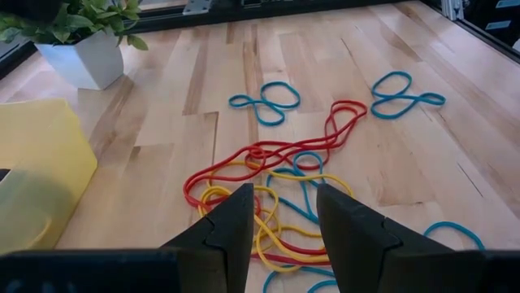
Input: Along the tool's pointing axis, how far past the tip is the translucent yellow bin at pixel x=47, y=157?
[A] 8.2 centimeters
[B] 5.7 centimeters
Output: [A] 8.2 centimeters
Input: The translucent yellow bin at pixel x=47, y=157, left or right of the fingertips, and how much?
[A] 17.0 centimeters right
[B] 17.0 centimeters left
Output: [B] 17.0 centimeters left
